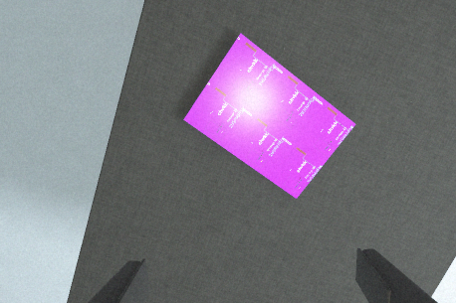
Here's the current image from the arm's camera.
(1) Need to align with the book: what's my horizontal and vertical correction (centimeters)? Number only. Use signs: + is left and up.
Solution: [-2.5, 4.1]
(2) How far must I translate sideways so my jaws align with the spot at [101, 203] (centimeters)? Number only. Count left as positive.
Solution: 19.2
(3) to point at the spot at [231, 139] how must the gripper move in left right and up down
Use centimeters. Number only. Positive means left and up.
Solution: [1.9, 1.5]
